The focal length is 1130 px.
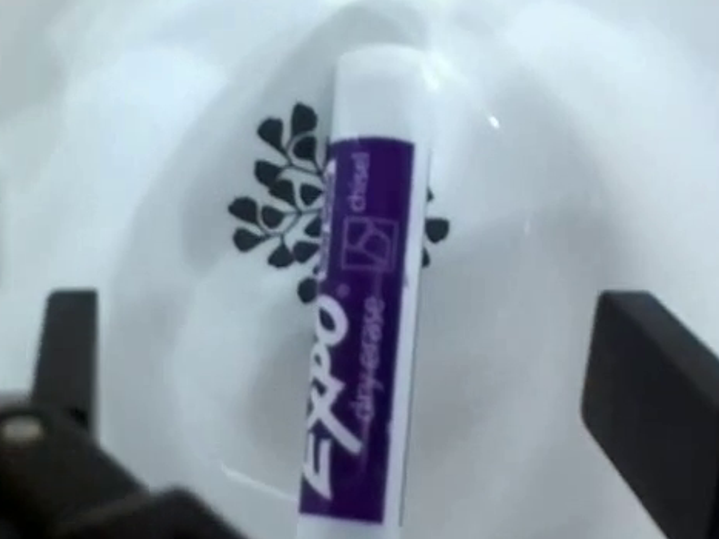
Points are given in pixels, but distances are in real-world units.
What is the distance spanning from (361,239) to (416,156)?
1.6 centimetres

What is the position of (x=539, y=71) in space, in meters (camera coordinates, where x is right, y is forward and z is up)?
(0.031, 0.208, 0.035)

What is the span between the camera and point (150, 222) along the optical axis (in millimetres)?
205

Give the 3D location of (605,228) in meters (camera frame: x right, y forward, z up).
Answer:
(0.043, 0.217, 0.008)

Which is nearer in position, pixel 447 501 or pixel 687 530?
pixel 687 530

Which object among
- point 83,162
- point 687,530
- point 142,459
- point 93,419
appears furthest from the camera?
point 142,459

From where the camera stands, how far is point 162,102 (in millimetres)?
193

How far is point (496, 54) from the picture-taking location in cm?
20.8

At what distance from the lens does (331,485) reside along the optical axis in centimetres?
17.4

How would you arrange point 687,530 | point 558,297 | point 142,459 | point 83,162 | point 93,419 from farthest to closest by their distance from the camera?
point 558,297, point 142,459, point 83,162, point 687,530, point 93,419

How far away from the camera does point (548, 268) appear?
22.7 cm

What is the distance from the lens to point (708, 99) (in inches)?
7.34

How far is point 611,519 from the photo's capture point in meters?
0.207

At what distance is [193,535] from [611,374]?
86 millimetres

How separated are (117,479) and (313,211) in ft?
0.363

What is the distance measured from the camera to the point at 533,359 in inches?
9.00

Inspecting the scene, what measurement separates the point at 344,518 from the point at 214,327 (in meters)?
0.057

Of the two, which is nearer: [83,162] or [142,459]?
[83,162]

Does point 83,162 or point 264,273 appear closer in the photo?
point 83,162

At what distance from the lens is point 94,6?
154 millimetres

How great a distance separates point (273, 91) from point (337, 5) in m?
0.020

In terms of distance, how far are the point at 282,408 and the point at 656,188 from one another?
0.258 ft

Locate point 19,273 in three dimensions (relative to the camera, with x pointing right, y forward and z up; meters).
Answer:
(-0.054, 0.175, -0.001)
